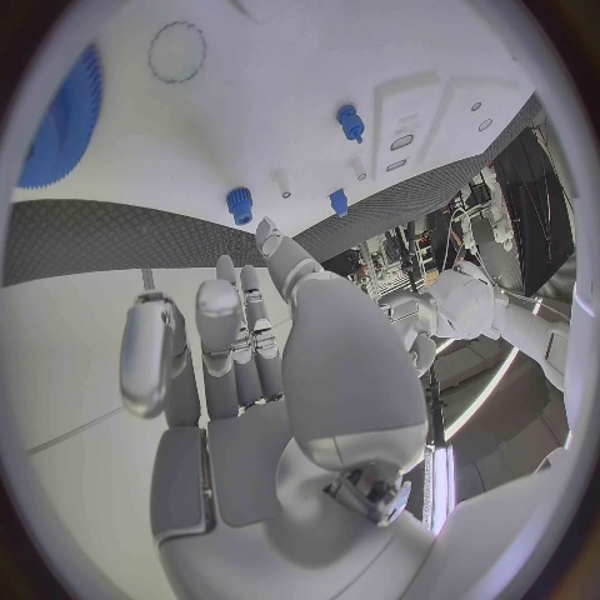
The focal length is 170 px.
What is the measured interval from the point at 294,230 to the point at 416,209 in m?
0.379

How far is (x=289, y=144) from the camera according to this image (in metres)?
0.105

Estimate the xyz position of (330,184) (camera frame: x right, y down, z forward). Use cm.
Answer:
(4.3, -10.7, 17.5)

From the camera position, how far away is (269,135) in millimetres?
92

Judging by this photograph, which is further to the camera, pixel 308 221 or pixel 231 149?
pixel 308 221

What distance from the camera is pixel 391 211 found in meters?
0.344

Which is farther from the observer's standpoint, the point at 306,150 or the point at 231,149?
the point at 306,150

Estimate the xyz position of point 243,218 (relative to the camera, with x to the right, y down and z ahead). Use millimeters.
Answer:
(-45, -58, 138)

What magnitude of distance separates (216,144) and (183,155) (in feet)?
0.074

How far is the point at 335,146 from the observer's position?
0.391 feet

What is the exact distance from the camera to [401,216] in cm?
41.4

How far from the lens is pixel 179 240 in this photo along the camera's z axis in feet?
0.538

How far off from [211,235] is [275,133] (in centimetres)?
13.5

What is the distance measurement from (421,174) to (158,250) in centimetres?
38.8

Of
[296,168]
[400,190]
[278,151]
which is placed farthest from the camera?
[400,190]

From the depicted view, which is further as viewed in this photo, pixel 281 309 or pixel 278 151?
pixel 281 309

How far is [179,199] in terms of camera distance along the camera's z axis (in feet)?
0.356

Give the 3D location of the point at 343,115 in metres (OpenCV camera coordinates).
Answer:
(0.034, -0.102, 0.086)

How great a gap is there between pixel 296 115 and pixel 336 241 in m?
0.386

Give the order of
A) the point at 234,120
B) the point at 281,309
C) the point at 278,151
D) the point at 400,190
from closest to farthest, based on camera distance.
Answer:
the point at 234,120
the point at 278,151
the point at 400,190
the point at 281,309

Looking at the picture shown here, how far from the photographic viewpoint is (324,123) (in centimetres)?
9.4

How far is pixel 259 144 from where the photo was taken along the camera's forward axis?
9.6cm

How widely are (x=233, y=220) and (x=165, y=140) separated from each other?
0.113 m
